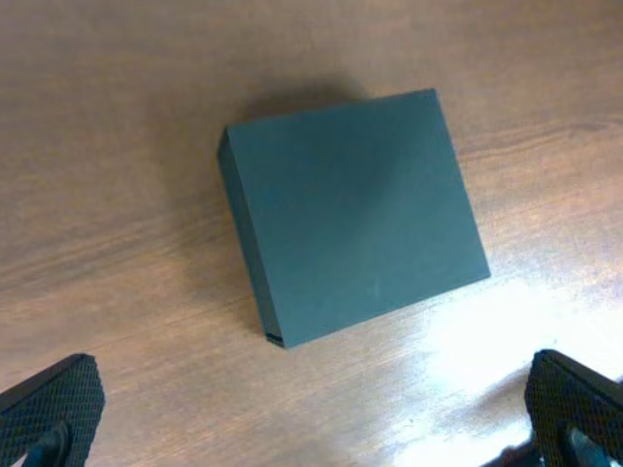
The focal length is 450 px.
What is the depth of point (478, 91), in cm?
54.6
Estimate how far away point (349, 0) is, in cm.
50.8
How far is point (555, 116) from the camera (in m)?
0.578
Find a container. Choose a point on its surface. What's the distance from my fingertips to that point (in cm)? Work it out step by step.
Where the fingertips would meet: pixel (312, 377), depth ≈ 9.5 cm
Container: pixel (350, 216), depth ≈ 38.0 cm
Forward = object depth − fingertip depth = 38.0 − 9.5 = 28.5 cm
Right of the fingertips ≈ 2.9 cm
Down from the fingertips ≈ -3.4 cm
Straight-line distance = √(forward² + right² + down²) = √(28.5² + 2.9² + (-3.4)²) = 28.8 cm
